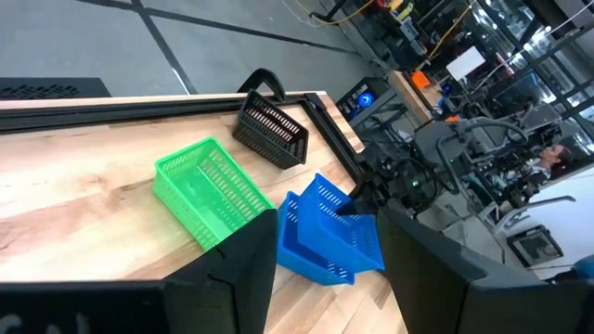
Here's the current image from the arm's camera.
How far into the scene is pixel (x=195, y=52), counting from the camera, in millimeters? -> Around 2060 millimeters.
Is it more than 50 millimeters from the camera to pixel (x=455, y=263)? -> Yes.
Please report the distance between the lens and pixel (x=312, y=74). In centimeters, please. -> Around 327.2 centimeters.
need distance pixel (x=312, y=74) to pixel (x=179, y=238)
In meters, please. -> Around 3.105 meters.
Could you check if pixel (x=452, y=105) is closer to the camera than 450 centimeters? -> Yes.
